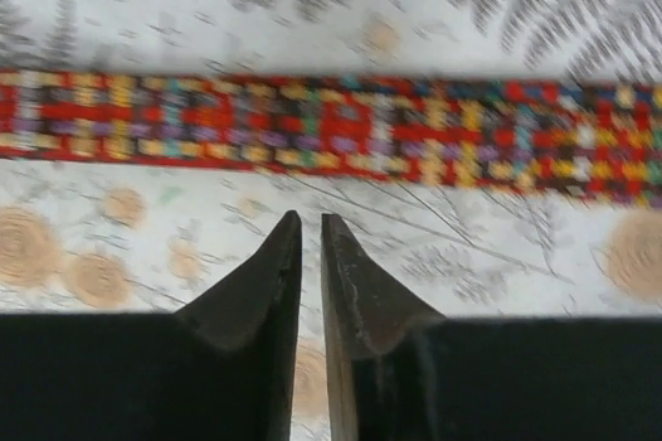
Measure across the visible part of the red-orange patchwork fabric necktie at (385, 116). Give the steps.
Real span ≈ 4.2 cm
Opposite edges: (381, 180), (389, 78)
Span in pixels = √((389 - 381)² + (180 - 78)²) = 102 px
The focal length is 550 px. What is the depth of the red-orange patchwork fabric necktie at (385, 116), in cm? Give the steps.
Depth = focal length · real span / span in pixels = 550 · 4.2 / 102 = 22.6 cm
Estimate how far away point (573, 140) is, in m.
0.22
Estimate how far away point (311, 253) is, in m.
0.24
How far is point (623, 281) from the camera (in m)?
0.24
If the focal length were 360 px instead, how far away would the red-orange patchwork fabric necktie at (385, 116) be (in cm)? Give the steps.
Depth = focal length · real span / span in pixels = 360 · 4.2 / 102 = 14.8 cm
